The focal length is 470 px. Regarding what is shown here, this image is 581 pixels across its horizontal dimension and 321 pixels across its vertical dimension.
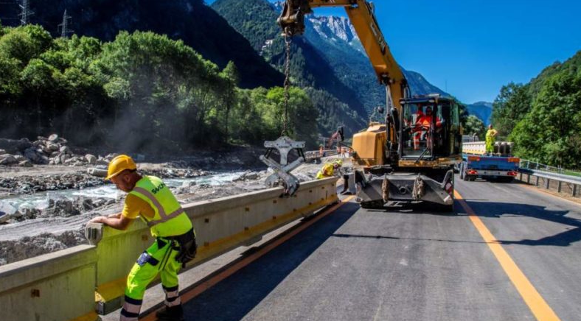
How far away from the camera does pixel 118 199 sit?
1635 centimetres

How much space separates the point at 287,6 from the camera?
422 inches

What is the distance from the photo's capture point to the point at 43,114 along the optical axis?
44.5 metres

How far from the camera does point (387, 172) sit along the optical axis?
44.0 feet

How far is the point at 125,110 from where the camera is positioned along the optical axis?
172 feet

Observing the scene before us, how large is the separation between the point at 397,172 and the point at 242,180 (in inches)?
700

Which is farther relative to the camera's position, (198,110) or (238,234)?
(198,110)

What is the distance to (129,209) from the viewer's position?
13.3 ft

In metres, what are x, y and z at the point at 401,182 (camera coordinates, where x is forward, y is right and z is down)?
(12.40, 2.87, 0.57)

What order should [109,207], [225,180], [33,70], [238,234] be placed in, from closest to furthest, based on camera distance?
1. [238,234]
2. [109,207]
3. [225,180]
4. [33,70]

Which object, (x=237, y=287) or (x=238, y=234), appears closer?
(x=237, y=287)

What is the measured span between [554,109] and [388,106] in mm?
46651

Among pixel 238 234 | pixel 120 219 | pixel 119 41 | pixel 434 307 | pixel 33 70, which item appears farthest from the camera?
pixel 119 41

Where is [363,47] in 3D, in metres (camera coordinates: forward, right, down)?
(13.82, 2.07, -3.24)

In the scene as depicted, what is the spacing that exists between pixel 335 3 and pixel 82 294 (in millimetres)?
10453

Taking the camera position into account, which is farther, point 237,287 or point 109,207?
point 109,207

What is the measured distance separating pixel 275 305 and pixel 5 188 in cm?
2071

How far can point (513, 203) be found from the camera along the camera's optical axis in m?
15.0

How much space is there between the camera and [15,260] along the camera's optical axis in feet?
20.2

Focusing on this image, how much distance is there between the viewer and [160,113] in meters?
56.4

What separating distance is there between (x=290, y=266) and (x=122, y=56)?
52.0 meters

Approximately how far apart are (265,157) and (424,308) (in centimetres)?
511

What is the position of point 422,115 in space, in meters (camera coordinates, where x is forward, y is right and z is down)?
(13.32, 3.63, -1.23)
